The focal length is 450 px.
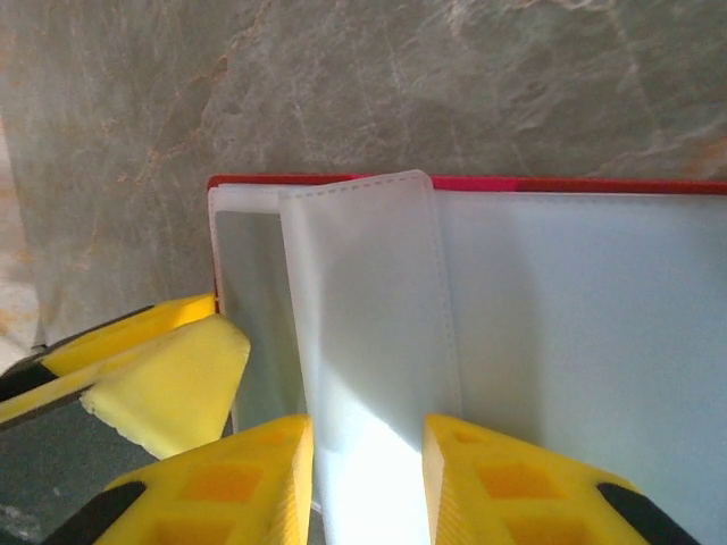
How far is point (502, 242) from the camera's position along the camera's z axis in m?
0.080

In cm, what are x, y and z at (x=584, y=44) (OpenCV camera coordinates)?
(3.4, -3.6, 7.0)

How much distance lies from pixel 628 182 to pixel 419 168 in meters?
0.041

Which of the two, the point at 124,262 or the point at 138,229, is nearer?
the point at 138,229

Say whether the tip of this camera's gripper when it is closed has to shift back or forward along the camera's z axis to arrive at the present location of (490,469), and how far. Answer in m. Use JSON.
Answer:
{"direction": "back", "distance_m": 0.023}

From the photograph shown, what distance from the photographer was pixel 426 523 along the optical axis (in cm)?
9.9

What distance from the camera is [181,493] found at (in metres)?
0.064

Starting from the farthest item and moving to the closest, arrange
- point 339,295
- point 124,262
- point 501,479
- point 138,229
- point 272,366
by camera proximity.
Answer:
point 124,262
point 138,229
point 272,366
point 339,295
point 501,479

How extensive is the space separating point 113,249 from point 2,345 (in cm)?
37.8

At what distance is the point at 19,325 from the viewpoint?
50.4 centimetres

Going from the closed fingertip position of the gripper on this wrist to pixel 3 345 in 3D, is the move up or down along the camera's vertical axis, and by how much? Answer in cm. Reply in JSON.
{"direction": "down", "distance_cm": 5.2}

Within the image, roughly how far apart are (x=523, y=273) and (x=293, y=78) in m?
0.081

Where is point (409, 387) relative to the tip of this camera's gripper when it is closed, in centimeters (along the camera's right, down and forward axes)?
(0.8, -1.0, 0.0)

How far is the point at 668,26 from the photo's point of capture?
62 millimetres

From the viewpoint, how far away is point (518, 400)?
0.274 ft

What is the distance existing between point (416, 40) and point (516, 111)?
2.8cm

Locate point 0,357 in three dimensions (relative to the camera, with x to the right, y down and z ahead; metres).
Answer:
(-0.415, 0.100, 0.496)

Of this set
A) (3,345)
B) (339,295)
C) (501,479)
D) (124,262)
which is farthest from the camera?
(3,345)

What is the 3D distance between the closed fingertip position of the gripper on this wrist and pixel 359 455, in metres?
0.009

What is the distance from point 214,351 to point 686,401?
10.4 centimetres

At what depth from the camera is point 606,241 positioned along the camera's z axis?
0.069 m

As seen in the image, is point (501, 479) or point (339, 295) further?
point (339, 295)

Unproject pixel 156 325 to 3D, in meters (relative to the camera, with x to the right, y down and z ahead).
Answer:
(-0.070, 0.019, 0.146)

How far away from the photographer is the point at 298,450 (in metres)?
0.076

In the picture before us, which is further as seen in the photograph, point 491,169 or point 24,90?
point 24,90

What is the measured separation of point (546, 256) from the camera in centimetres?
7.6

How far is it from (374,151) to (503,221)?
0.038m
